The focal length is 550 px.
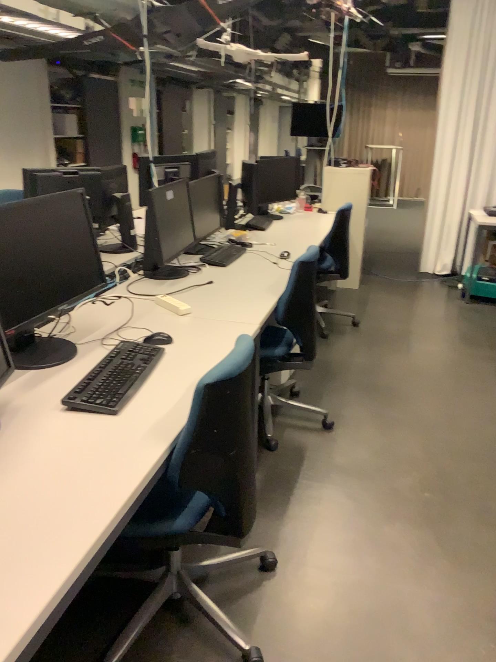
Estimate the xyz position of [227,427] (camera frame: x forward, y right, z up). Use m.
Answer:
(1.45, -0.05, -0.27)

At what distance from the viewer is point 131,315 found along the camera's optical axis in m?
2.27

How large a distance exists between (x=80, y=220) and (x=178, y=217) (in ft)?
3.75

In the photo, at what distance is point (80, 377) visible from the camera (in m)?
1.70

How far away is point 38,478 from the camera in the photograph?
1228 mm

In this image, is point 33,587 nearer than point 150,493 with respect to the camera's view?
Yes

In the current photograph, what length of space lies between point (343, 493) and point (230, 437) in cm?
108

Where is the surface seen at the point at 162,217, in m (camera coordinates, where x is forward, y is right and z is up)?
(2.93, -0.45, 0.57)

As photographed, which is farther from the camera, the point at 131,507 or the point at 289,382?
the point at 289,382

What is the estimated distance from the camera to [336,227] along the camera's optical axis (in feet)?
13.8

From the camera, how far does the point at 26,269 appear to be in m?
1.69

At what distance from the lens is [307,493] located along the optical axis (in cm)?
234

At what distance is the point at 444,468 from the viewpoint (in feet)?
8.34

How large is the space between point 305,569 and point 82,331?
46.9 inches

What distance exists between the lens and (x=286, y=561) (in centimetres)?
198

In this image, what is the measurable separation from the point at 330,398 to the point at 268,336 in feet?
2.55

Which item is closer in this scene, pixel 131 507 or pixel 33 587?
pixel 33 587

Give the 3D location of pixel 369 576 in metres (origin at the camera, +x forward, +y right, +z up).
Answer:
(1.91, 0.43, -0.88)

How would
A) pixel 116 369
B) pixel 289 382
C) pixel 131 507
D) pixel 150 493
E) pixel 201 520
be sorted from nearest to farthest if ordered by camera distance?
pixel 131 507, pixel 150 493, pixel 201 520, pixel 116 369, pixel 289 382

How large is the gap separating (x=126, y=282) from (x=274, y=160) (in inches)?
95.0

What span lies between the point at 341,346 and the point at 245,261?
3.70ft

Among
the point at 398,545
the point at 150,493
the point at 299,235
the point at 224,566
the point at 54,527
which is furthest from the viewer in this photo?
the point at 299,235

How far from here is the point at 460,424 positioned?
9.59 feet
